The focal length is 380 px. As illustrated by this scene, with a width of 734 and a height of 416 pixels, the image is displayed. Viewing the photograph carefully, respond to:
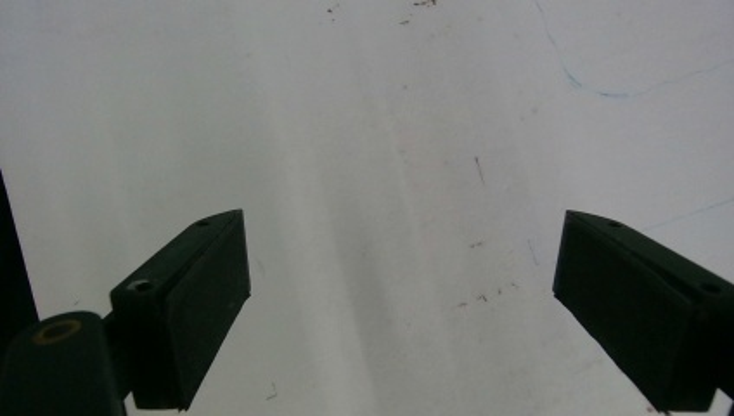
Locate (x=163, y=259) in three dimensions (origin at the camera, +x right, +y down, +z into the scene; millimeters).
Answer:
(-39, 10, 73)

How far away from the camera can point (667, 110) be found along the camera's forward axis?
20.5 cm

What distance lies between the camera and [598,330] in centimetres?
8.4

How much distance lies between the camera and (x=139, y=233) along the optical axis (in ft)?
0.627

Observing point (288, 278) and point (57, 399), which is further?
point (288, 278)

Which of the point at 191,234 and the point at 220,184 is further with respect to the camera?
the point at 220,184

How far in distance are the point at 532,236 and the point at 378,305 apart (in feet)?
0.290

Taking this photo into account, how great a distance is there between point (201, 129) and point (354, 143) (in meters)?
0.080

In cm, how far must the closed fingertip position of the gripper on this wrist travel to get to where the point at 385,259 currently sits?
8.4

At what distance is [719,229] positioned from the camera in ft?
0.659

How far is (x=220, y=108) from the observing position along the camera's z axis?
0.197 metres

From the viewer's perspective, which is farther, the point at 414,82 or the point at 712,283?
the point at 414,82

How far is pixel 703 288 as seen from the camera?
64 millimetres

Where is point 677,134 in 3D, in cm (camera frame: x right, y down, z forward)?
(17.0, -4.0, 20.4)

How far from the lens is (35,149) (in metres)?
0.193

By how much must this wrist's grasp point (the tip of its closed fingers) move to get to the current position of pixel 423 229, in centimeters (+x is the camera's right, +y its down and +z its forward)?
(2.1, 0.5, 8.3)

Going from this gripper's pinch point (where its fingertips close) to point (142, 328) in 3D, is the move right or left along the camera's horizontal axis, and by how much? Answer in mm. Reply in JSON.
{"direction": "left", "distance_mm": 46}

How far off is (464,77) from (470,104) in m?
0.016

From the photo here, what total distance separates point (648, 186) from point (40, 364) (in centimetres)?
25.0

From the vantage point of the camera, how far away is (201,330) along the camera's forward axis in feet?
0.244

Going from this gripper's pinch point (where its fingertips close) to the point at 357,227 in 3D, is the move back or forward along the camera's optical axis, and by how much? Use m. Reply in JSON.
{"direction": "forward", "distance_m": 0.082}

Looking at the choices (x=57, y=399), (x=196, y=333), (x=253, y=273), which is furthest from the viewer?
(x=253, y=273)

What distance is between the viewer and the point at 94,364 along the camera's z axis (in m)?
0.053

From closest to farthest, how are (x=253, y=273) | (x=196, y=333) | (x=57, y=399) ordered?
(x=57, y=399), (x=196, y=333), (x=253, y=273)

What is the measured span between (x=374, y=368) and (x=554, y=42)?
0.199 meters

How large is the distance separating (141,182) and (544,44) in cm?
22.8

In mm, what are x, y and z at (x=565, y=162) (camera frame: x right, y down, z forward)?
(107, -24, 201)
